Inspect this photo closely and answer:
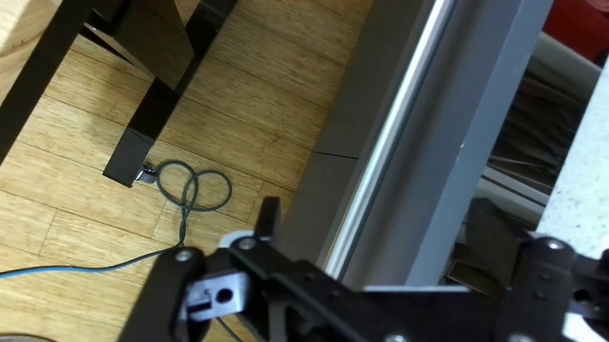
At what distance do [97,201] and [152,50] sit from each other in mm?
627

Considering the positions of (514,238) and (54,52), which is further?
(54,52)

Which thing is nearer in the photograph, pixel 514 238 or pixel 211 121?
pixel 514 238

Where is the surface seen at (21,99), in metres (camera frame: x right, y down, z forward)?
(-0.216, -0.055, 0.264)

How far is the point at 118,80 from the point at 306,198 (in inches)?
23.60

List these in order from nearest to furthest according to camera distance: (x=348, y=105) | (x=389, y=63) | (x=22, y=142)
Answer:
(x=389, y=63)
(x=348, y=105)
(x=22, y=142)

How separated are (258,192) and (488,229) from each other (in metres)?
0.936

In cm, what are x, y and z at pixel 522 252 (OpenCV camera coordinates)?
(7.4, 2.8, 12.0)

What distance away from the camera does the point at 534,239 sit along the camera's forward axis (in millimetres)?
122

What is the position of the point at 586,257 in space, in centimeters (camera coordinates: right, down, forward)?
(9.3, 2.9, 11.7)

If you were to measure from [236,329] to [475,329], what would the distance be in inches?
44.27

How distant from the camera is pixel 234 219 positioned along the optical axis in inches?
41.25

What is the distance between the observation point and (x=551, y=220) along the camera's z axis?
205 millimetres

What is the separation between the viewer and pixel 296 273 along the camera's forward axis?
9.2cm

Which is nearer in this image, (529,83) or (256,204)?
(529,83)

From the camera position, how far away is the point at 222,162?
3.356 feet

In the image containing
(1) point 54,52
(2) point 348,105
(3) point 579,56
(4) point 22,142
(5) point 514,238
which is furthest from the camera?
(4) point 22,142

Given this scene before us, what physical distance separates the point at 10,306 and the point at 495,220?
1249 millimetres

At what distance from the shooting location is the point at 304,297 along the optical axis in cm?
8.4

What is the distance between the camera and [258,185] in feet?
3.440

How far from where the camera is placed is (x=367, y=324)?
0.073 m

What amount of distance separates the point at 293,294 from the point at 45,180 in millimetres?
1088

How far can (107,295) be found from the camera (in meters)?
1.004
